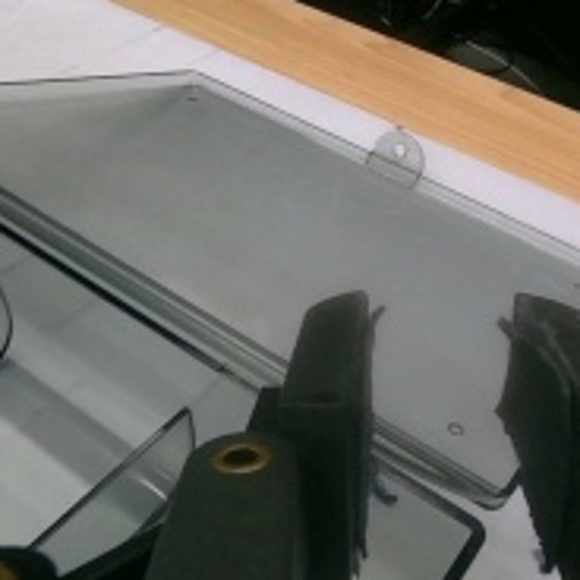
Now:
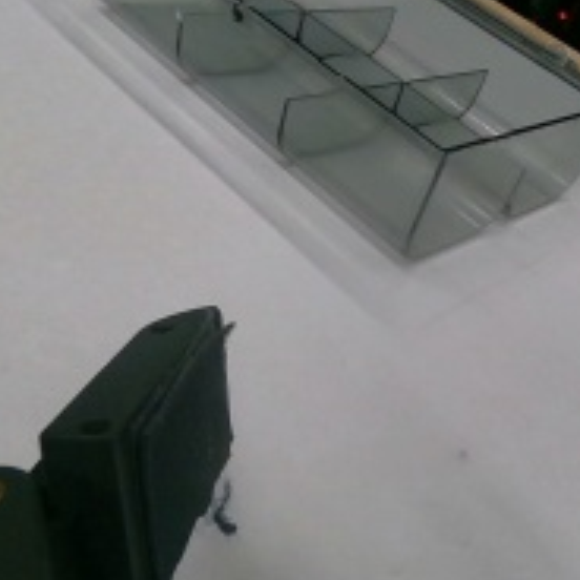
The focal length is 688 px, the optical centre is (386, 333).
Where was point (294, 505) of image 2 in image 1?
out of view
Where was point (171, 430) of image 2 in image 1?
on the gripper
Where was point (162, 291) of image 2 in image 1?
out of view
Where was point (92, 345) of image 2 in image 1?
out of view
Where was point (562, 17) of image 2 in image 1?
out of view
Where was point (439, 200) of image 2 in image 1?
out of view
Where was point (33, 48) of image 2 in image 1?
out of view
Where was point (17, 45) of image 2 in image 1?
out of view
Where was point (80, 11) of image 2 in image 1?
out of view
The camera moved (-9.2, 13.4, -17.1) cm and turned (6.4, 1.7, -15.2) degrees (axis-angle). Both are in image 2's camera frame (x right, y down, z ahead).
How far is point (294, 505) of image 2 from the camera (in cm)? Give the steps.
In image 1: out of view, so can't triangulate
Depth by eye ≈ 14.9 cm
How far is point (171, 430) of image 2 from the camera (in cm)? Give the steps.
In image 1: it moves with the camera, so can't triangulate
Depth by eye ≈ 7.8 cm
